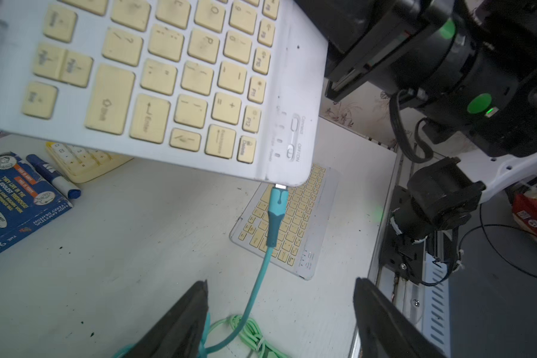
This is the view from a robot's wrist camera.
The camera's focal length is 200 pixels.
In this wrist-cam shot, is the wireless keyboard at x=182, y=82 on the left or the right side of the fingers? With respect to the fingers, the wireless keyboard at x=182, y=82 is located on the left.
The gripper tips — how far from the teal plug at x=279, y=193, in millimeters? The distance from the fingertips to the teal plug at x=279, y=193 is 46 millimeters.
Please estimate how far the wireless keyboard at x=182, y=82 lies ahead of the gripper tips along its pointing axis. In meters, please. Measured along the approach axis, the fingertips are short of the wireless keyboard at x=182, y=82 by 0.047 meters.
